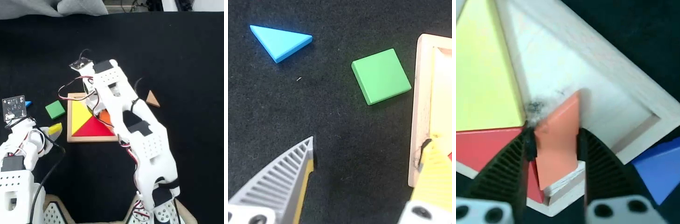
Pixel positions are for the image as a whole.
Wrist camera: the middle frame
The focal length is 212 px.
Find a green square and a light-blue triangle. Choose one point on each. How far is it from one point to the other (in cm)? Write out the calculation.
Green square: pixel (381, 75), depth ≈ 16.1 cm
Light-blue triangle: pixel (281, 41), depth ≈ 16.2 cm
Gap across the image ≈ 8.0 cm
Depth gap = 16.2 − 16.1 = 0.1 cm
Distance = √(gap across the image² + depth gap²) = √(8.0² + 0.1²) = 8.0 cm
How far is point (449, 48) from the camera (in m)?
0.174
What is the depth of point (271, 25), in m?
0.171
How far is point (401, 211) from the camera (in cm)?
14.8
